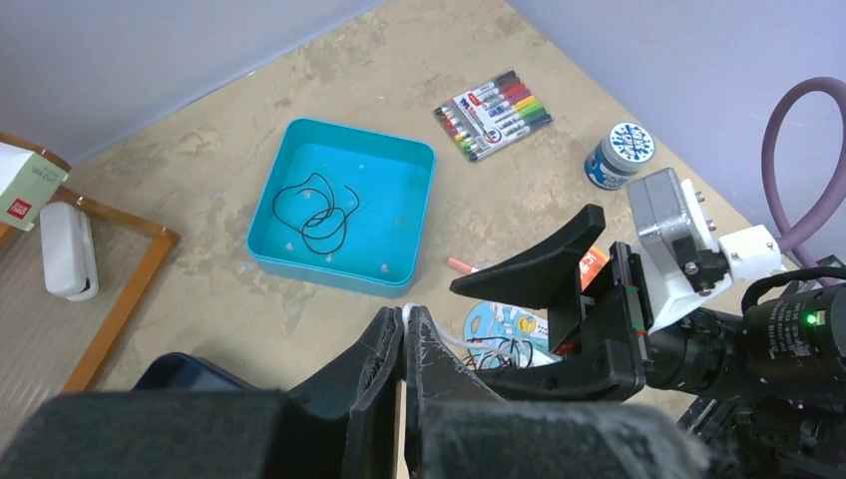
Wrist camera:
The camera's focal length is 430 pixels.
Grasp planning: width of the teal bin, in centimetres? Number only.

19.5

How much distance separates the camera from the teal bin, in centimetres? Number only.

52.8

